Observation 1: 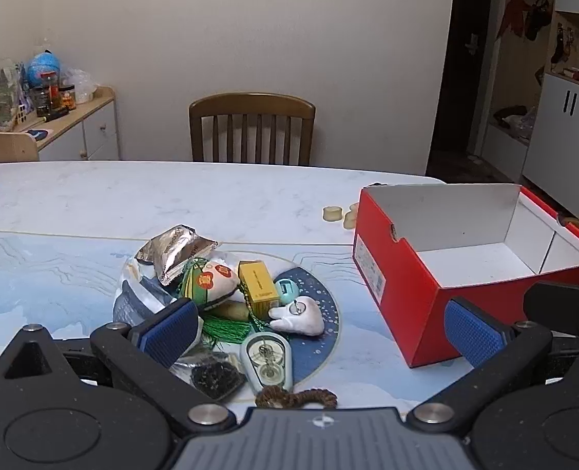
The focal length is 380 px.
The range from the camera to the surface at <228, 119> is 1.36m.
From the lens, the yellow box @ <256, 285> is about 0.42m away.
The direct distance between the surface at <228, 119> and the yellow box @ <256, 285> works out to 1.08m.
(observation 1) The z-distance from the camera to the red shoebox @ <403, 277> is 0.37m.
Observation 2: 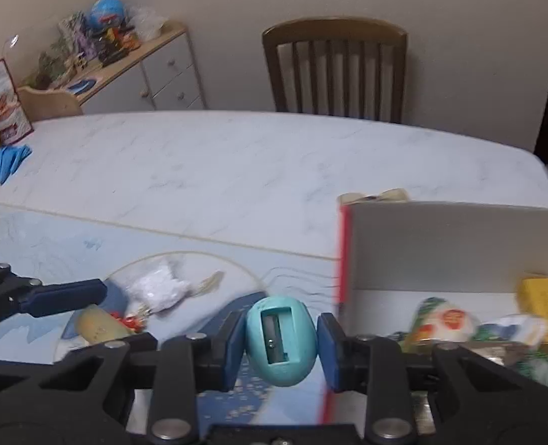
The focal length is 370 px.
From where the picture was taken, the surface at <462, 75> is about 1.06m away.
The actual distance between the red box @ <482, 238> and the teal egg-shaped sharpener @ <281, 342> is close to 0.24m.
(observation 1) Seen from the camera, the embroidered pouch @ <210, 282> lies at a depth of 0.40m.
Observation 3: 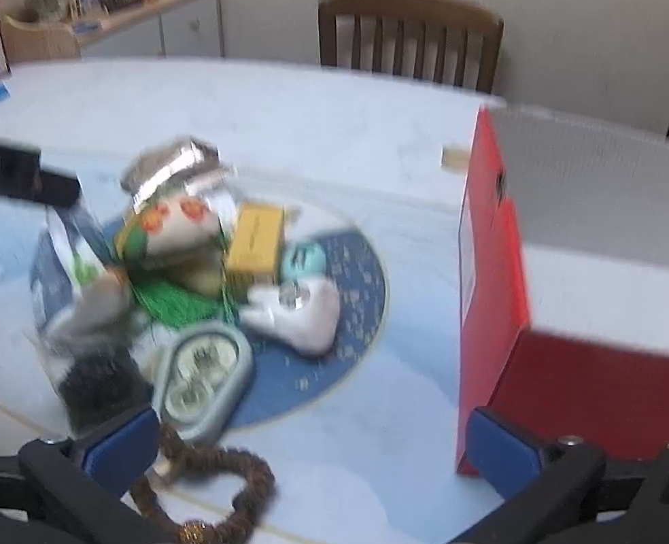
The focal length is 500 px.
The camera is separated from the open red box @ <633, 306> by 0.33m.
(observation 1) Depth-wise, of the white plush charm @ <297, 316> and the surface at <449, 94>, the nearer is the white plush charm @ <297, 316>.
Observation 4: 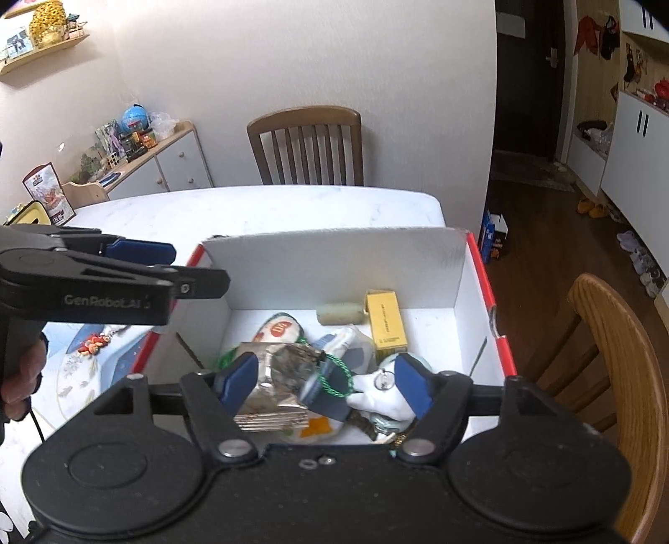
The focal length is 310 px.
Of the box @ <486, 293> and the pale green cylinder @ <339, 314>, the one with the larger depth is the pale green cylinder.
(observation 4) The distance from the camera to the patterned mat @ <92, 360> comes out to 0.35m.
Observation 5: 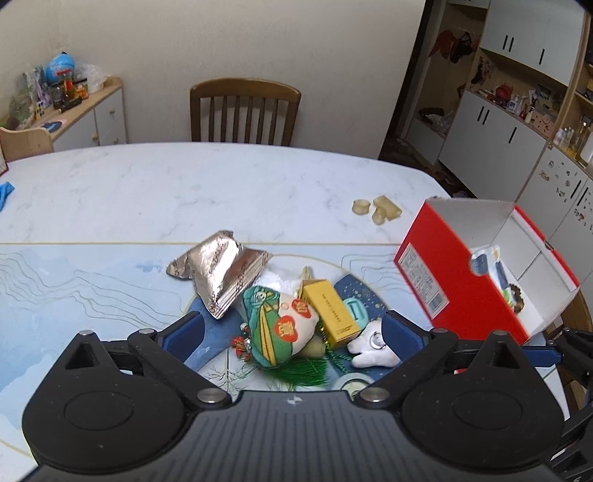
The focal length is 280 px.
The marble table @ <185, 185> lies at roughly 0.43m from the camera.
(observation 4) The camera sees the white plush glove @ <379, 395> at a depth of 0.23m.
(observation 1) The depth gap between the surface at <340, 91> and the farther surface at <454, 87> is 1.50m.
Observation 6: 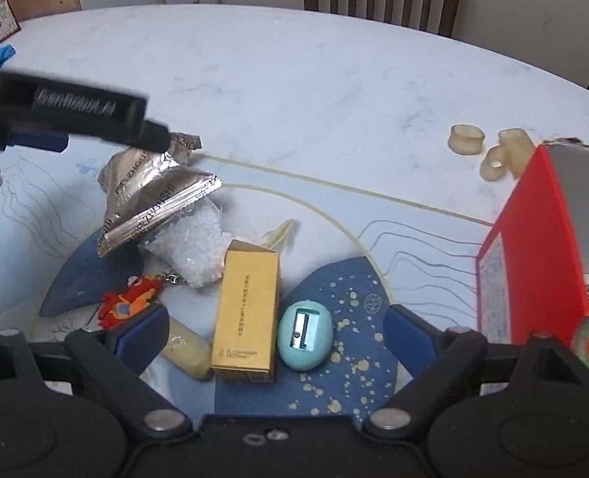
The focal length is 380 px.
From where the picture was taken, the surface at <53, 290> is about 0.24m away.
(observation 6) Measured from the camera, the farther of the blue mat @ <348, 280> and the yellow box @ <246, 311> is the blue mat.
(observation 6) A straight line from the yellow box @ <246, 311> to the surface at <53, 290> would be 0.16m long.
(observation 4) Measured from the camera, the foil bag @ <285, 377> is 0.22m away.
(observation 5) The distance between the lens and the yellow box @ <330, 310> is 0.27m.
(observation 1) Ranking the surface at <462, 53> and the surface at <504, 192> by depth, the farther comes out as the surface at <462, 53>.
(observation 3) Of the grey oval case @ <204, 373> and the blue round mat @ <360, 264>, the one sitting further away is the blue round mat.
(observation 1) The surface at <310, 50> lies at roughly 1.31m from the camera.
